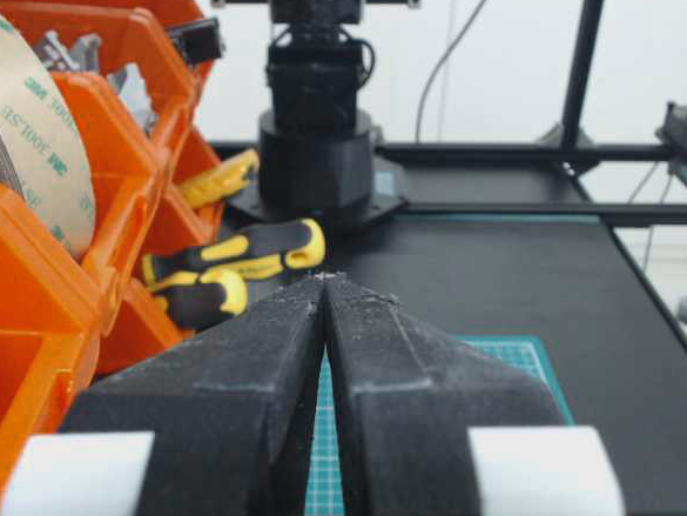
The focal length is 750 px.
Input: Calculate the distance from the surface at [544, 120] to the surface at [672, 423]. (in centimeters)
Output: ~166.7 cm
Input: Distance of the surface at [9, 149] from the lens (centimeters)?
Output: ~21.1 cm
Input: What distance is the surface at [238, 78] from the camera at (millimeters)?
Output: ~1938 mm
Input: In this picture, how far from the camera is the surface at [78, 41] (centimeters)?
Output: ~35.3 cm
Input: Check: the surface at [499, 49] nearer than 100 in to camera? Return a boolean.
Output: True
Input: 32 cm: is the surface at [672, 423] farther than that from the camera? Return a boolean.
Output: True
